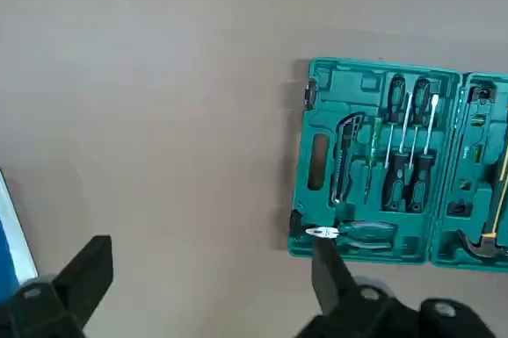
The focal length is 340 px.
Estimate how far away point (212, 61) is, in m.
0.590
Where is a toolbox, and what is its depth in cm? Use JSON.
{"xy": [405, 155], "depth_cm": 58.8}
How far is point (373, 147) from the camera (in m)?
0.588
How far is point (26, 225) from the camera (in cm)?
63.9
